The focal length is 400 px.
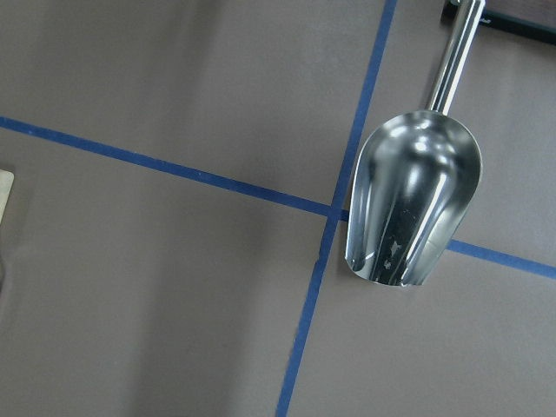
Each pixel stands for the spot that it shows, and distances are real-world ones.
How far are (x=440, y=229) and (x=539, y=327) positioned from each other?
0.13 meters

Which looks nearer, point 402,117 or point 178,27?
point 402,117

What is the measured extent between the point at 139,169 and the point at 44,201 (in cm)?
9.0

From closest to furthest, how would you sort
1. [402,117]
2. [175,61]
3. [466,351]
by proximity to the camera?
[402,117], [466,351], [175,61]

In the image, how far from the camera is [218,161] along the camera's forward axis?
14.17 inches

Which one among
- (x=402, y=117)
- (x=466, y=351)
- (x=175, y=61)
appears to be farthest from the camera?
(x=175, y=61)

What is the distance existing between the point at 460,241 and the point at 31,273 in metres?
0.38

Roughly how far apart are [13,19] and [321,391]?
1.442 feet

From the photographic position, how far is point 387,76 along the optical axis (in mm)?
361

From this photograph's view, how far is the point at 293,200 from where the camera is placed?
1.168 ft

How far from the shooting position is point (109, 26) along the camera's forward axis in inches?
14.58

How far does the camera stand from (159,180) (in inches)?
14.17

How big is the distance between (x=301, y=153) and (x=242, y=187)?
60 mm

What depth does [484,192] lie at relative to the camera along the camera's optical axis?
1.155 feet

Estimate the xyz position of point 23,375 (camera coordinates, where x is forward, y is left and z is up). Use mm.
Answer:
(351, 224, -148)

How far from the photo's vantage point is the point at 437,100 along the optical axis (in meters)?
0.31

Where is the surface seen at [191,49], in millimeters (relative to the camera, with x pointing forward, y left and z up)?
(367, 80, 144)

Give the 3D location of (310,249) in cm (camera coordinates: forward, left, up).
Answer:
(35.3, -2.8, -3.7)

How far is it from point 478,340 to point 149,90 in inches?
14.33

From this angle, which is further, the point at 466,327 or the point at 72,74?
the point at 72,74

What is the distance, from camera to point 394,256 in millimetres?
330

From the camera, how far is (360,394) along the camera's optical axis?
344mm
